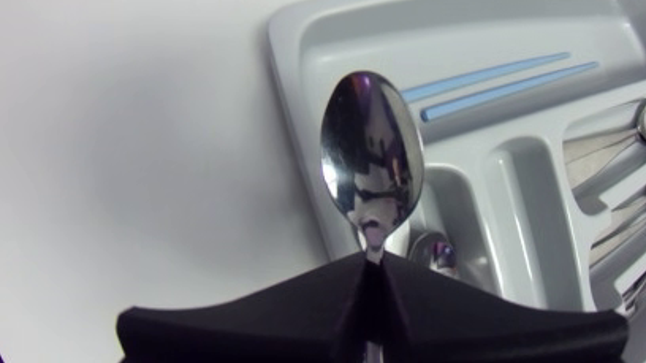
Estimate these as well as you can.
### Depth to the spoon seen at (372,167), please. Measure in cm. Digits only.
10.1

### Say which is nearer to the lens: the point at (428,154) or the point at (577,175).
point at (428,154)

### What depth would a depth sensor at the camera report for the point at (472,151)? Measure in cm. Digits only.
15.4

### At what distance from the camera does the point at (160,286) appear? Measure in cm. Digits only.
16.9

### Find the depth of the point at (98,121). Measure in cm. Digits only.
17.0

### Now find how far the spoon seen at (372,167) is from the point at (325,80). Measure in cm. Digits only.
10.1

